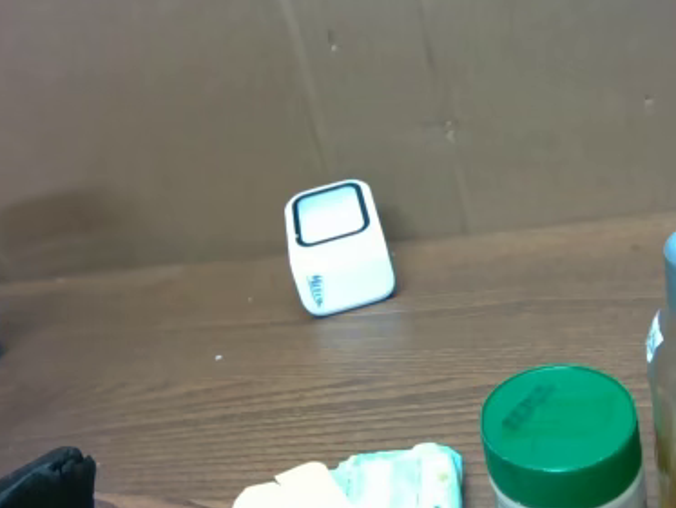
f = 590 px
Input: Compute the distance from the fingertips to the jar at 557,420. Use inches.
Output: Approx. 6.4 in
